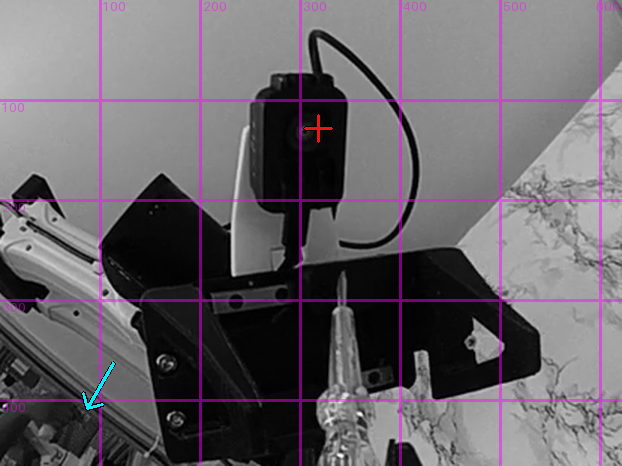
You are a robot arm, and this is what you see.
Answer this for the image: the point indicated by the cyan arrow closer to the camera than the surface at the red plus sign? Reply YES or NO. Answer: NO
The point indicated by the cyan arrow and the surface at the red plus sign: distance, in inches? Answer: 27.7 in
